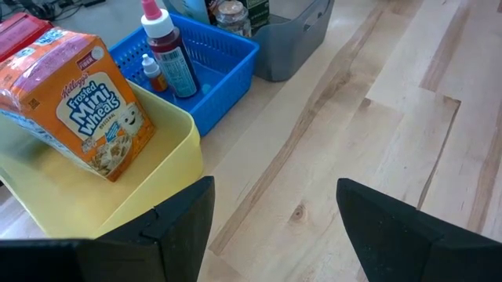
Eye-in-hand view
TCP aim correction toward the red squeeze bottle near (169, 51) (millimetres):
95 left, 55 up
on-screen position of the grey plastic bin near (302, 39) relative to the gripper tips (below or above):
above
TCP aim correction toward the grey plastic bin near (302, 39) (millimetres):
44 right, 68 up
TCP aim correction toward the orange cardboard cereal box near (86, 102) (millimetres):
141 left, 18 up
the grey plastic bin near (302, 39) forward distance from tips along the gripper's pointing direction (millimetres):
208
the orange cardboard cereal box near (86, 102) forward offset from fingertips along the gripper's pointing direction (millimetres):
99
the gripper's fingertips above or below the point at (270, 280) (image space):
above
